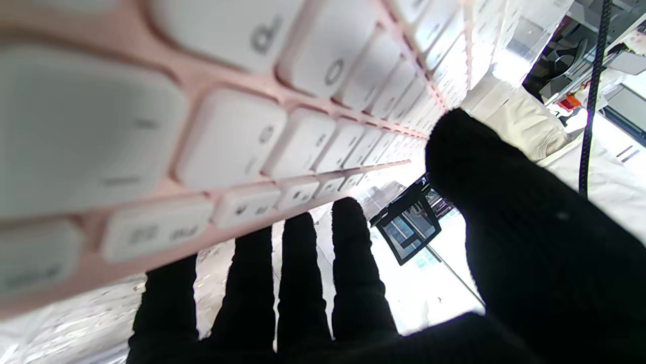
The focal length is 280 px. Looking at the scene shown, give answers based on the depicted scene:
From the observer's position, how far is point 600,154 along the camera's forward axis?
0.84 m

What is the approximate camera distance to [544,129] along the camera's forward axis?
87.6 centimetres

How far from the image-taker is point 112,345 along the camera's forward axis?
193 millimetres

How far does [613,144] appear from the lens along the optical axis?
2.37 metres

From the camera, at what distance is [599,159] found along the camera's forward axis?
839mm

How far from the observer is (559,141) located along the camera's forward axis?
2.812 feet

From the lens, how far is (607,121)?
2405 millimetres
